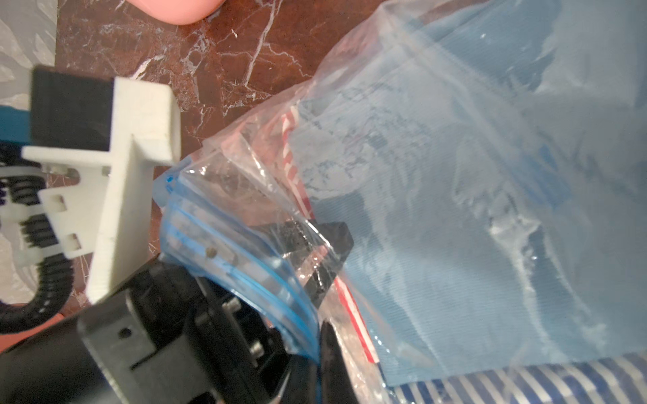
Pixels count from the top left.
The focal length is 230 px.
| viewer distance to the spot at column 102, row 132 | 9.4 centimetres |
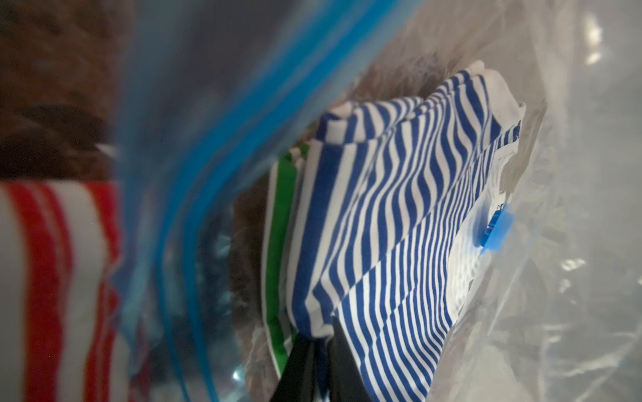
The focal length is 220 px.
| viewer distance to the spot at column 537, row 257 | 46.7 centimetres |
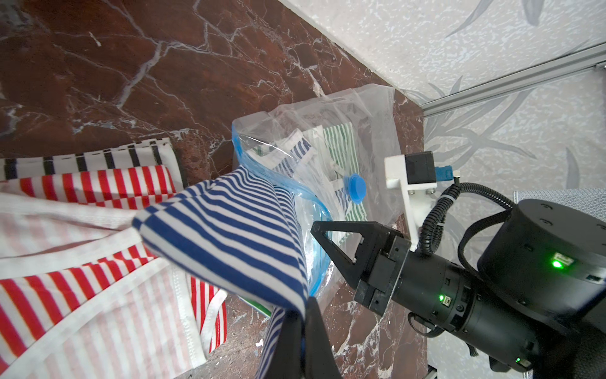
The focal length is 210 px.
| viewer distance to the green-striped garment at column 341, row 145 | 39.3 centimetres |
